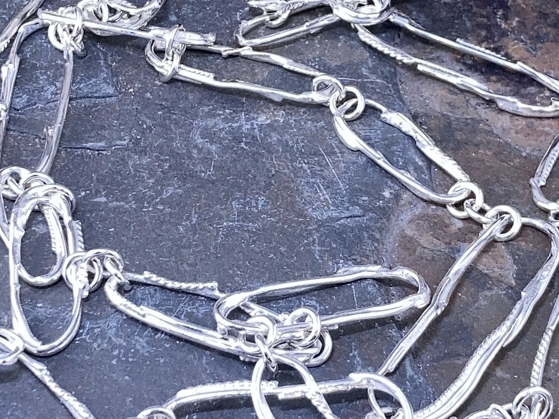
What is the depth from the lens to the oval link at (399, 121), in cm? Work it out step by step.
Edge pixels: (329, 98), (468, 196)
Real size parallel to the image plane ~ 3.7 cm
Size in the image = sqrt((468 - 329)**2 + (196 - 98)**2) = 170 px
Focal length ~ 940 px
Depth = focal length * real size / size in the image = 940 * 3.7 / 170 = 20.5 cm
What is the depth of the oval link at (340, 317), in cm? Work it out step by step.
Edge pixels: (217, 325), (424, 280)
Real size parallel to the image plane ~ 3.7 cm
Size in the image = sqrt((424 - 217)**2 + (325 - 280)**2) = 212 px
Depth = focal length * real size / size in the image = 940 * 3.7 / 212 = 16.4 cm
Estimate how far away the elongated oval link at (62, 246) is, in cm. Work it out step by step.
Edge pixels: (49, 176), (40, 355)
Real size parallel to the image plane ~ 3.5 cm
Size in the image = sqrt((49 - 40)**2 + (355 - 176)**2) = 179 px
Depth = focal length * real size / size in the image = 940 * 3.5 / 179 = 18.4 cm
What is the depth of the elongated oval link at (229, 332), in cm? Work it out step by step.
Edge pixels: (104, 290), (332, 348)
Real size parallel to the image plane ~ 4.5 cm
Size in the image = sqrt((332 - 104)**2 + (348 - 290)**2) = 235 px
Depth = focal length * real size / size in the image = 940 * 4.5 / 235 = 18.0 cm
